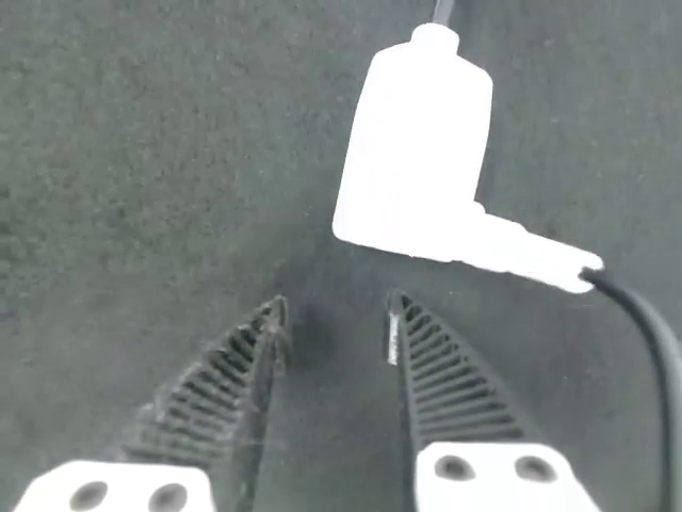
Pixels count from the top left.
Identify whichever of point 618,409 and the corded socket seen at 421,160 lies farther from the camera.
point 618,409
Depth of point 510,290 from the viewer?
15.8 centimetres
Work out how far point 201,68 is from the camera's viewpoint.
13.5 centimetres
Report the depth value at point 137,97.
13.2 centimetres
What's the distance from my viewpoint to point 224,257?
14.0 centimetres
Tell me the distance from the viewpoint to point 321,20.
14.0 centimetres
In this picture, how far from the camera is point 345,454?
15.1 centimetres
